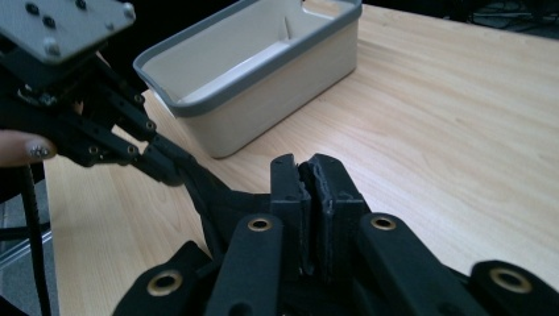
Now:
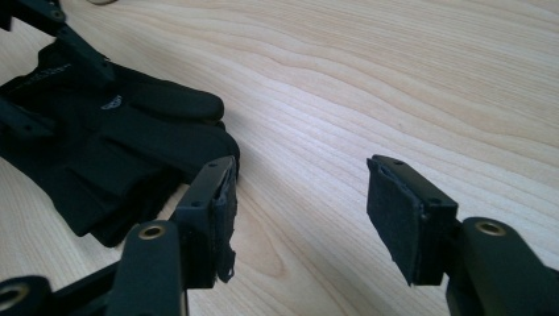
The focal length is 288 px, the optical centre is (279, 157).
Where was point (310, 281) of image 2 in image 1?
out of view
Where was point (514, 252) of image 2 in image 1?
on the gripper
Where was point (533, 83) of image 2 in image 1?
out of view
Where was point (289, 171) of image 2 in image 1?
out of view
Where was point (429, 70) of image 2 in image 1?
out of view
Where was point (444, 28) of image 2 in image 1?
out of view
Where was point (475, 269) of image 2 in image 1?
on the gripper
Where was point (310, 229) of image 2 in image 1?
out of view
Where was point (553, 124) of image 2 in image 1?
out of view
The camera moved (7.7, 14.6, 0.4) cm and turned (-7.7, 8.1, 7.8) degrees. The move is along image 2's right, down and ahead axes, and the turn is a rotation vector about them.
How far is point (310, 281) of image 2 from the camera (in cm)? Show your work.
Same point in image 1: out of view, so can't triangulate
Depth by eye ≈ 13.2 cm
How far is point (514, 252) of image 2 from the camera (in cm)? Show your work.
Same point in image 1: it moves with the camera, so can't triangulate
Depth by eye ≈ 5.7 cm
